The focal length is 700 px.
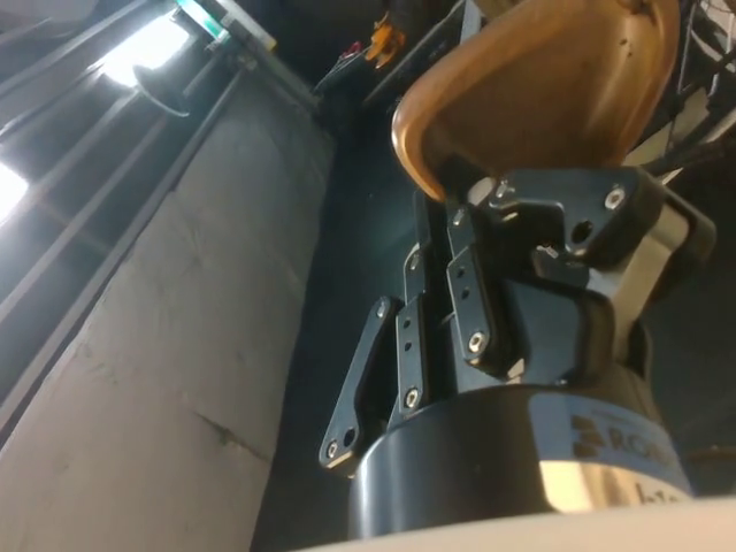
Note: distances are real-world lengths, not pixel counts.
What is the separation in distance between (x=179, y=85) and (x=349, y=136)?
1186 millimetres

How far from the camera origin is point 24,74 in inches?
89.34

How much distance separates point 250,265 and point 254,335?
0.364 metres

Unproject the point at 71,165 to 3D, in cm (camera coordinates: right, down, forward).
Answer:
(-101.9, -42.1, 240.2)

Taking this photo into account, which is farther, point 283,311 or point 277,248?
point 277,248

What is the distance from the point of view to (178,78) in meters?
3.272

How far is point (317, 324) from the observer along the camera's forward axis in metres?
2.752

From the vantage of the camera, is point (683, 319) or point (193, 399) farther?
point (193, 399)

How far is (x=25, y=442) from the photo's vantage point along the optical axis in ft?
5.578

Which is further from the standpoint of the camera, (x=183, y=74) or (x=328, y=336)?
(x=183, y=74)

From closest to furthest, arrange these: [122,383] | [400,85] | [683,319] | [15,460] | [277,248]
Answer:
[683,319] < [15,460] < [122,383] < [277,248] < [400,85]

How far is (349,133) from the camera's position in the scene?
4.196 meters

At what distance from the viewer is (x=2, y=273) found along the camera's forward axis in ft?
6.464

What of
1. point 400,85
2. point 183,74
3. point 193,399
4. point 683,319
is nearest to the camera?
point 683,319

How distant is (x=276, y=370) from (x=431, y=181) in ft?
7.901

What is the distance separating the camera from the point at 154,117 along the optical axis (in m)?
2.958

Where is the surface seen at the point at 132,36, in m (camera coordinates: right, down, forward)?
(-0.980, -1.039, 2.902)

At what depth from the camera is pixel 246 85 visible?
3.731m

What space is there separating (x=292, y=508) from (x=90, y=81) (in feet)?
5.822

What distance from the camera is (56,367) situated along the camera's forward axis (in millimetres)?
1885

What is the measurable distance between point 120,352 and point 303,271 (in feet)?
3.761

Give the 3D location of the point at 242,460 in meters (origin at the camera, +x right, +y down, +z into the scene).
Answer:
(-0.403, 0.537, 2.190)

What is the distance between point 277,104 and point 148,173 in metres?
1.359
